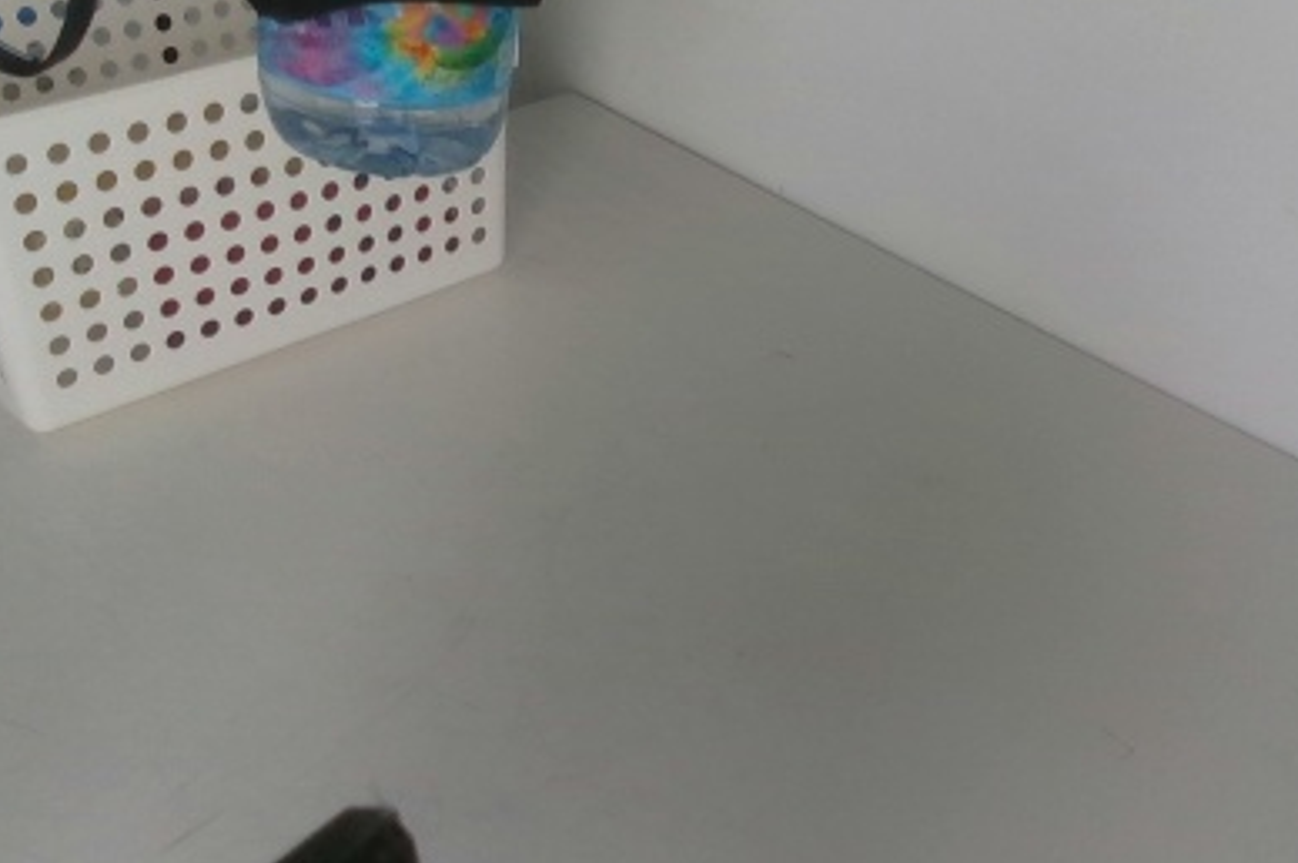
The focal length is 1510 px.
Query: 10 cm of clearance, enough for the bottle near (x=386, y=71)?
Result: Yes.
